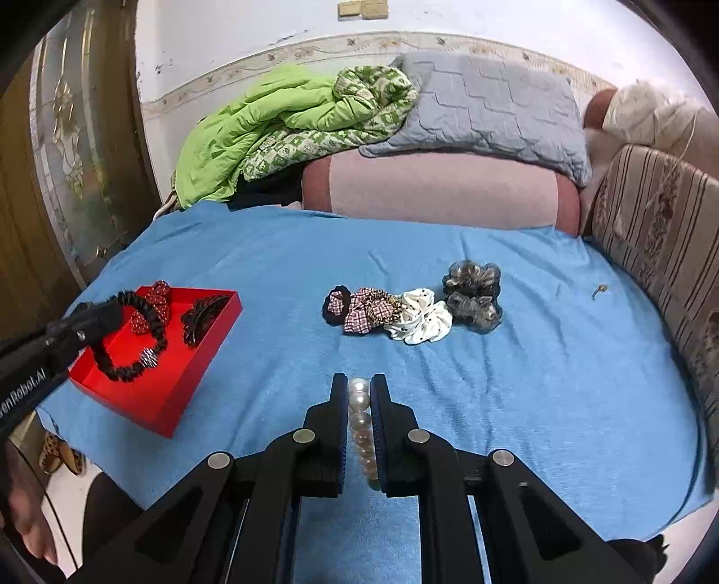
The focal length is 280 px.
Input: What's the distance from my viewpoint to the spot at pixel (478, 163)? Measure in cm.
Output: 58.2 centimetres
Input: closest to cam between the spot at pixel (172, 353) and the spot at pixel (460, 224)?
Output: The spot at pixel (172, 353)
Input: Find out if the spot at pixel (485, 205) is farther than 28 centimetres from the camera
Answer yes or no.
Output: Yes
Input: Quick one: depth of the spot at pixel (462, 462)? Measure in cm.
Output: 7.0 centimetres
Input: What's the camera's distance to the spot at pixel (357, 128)? Measure in cm.
Output: 60.8 centimetres
Input: Depth of the spot at pixel (397, 103) from the viewer? Measure in cm.
Output: 54.2 centimetres
Input: From the spot at pixel (460, 224), how far is the spot at pixel (172, 353)? Measure in cm.
Output: 68.2 centimetres
